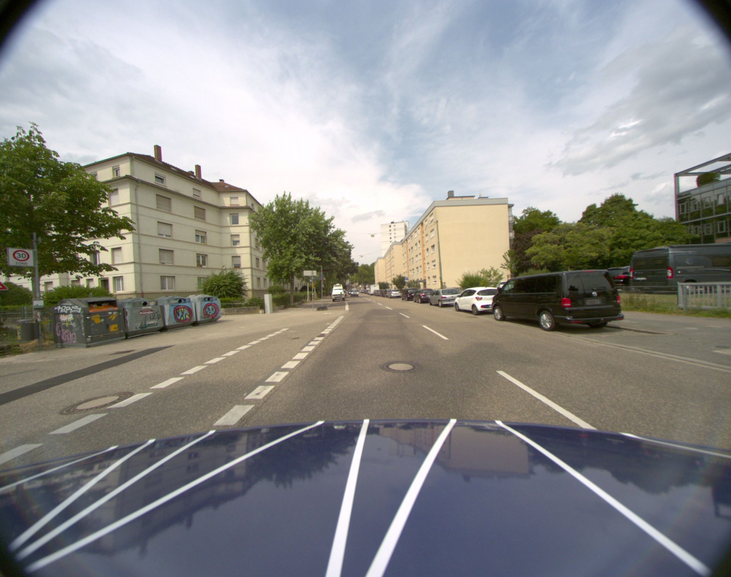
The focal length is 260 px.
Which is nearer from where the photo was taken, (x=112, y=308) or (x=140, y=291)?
(x=112, y=308)

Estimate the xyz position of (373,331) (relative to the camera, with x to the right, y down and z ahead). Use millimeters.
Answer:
(233, 1447, 9227)

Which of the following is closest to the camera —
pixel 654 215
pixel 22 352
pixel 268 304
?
pixel 22 352

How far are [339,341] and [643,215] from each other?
2247 inches

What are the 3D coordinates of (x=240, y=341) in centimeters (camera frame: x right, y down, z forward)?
(-459, 183, 933)

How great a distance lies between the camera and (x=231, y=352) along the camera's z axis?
7.37 meters

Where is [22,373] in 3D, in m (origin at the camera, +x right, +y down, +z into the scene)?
(-8.97, 2.14, 6.69)

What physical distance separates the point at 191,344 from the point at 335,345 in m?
5.72

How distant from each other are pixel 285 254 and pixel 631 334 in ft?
72.3

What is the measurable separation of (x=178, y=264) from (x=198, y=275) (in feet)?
8.82

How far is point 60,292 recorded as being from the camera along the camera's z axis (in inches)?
807

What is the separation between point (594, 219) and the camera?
4543cm

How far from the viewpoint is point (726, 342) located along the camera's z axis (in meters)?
5.81

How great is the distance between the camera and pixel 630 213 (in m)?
39.7

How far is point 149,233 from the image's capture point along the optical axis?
2714 centimetres

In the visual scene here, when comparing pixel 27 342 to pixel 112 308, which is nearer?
pixel 112 308

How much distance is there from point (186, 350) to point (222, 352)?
191 centimetres

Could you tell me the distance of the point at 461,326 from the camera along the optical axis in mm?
10159

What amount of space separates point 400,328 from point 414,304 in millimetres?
13415

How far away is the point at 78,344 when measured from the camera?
9.14 m

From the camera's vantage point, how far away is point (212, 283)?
2205 centimetres

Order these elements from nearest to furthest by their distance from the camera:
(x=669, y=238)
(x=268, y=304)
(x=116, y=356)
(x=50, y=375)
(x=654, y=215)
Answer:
1. (x=50, y=375)
2. (x=116, y=356)
3. (x=268, y=304)
4. (x=669, y=238)
5. (x=654, y=215)

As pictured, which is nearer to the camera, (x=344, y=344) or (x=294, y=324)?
(x=344, y=344)
